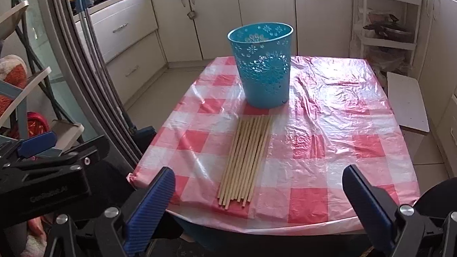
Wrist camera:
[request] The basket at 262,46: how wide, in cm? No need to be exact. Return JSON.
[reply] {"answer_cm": 10}
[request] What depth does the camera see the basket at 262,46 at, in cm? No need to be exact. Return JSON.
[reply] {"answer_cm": 34}
